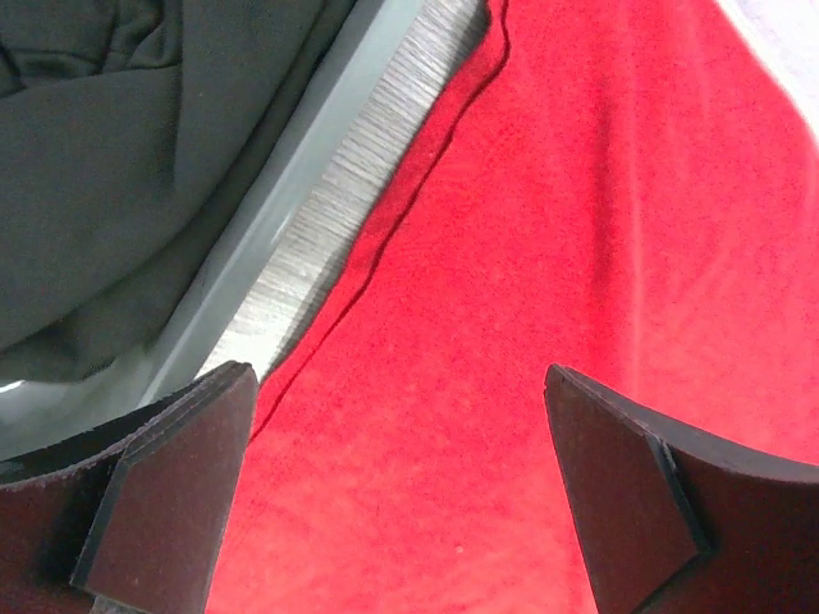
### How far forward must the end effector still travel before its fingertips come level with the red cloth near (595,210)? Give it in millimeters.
98 millimeters

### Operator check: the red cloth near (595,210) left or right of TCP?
right

